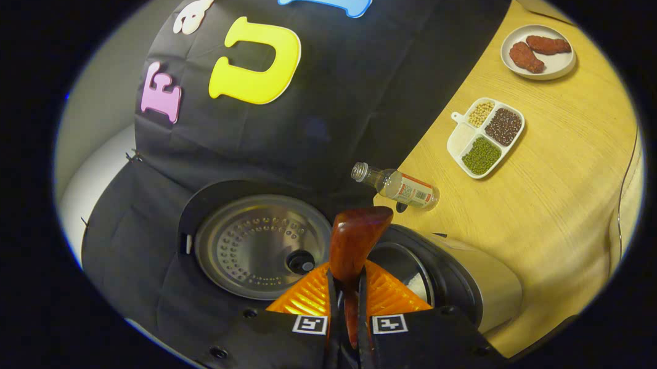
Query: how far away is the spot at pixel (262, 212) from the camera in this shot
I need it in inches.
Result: 9.7 inches
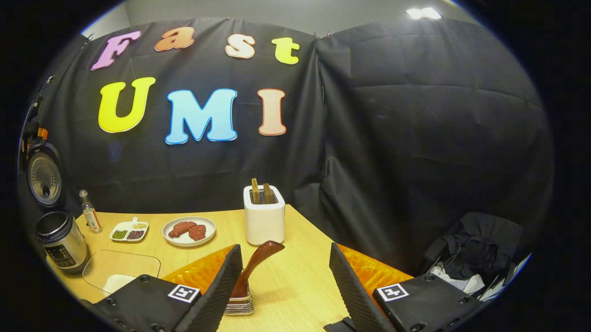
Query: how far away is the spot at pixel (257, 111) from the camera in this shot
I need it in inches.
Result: 36.7 inches
